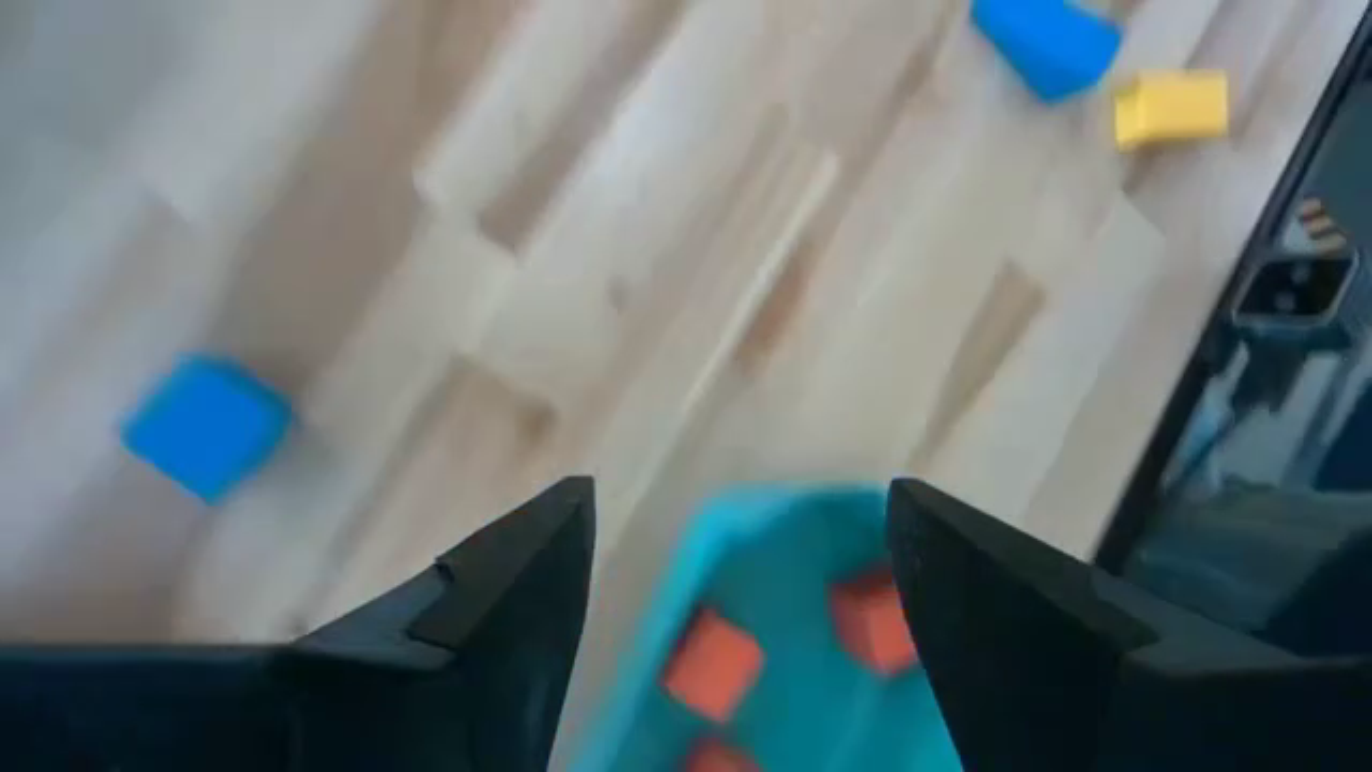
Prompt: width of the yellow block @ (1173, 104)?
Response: roughly 33 millimetres

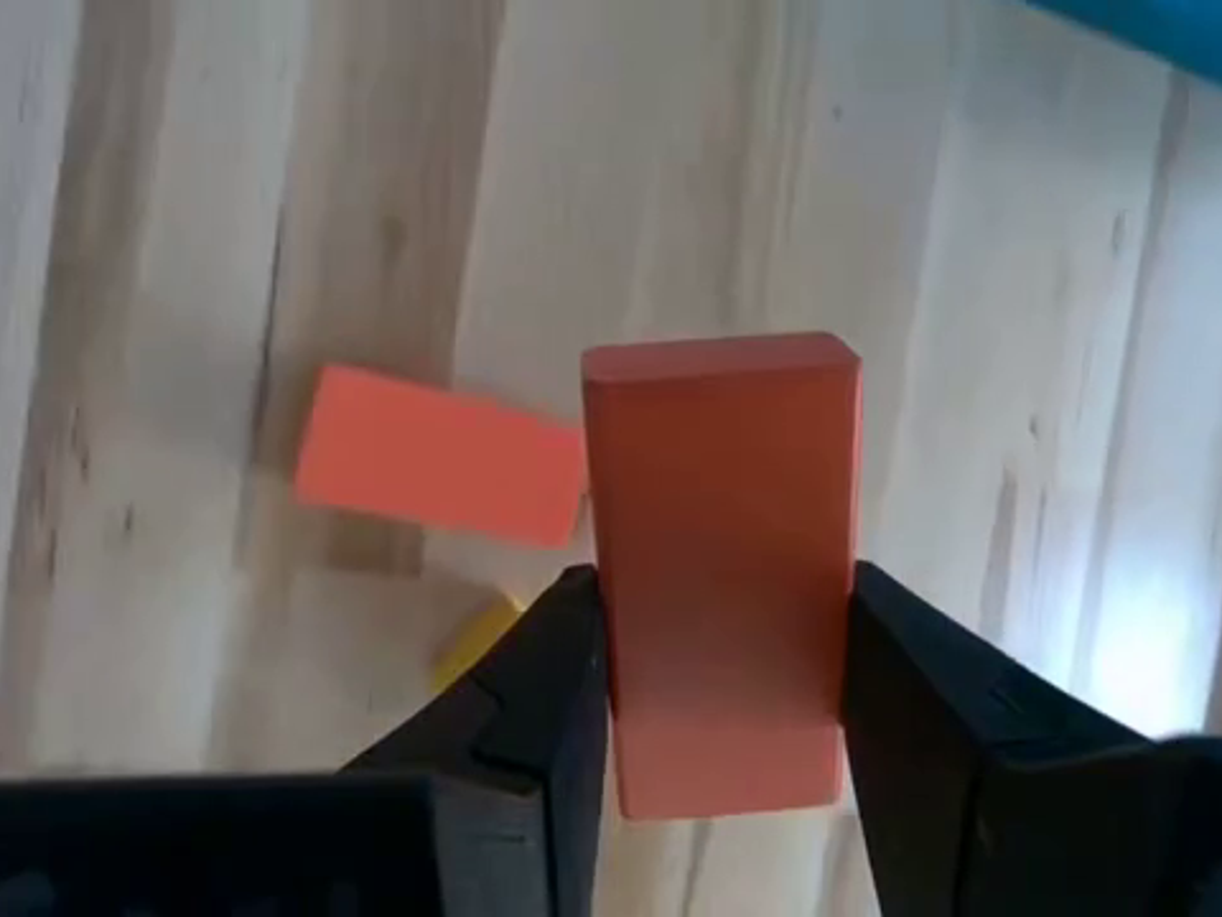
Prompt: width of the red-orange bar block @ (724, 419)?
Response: roughly 28 millimetres

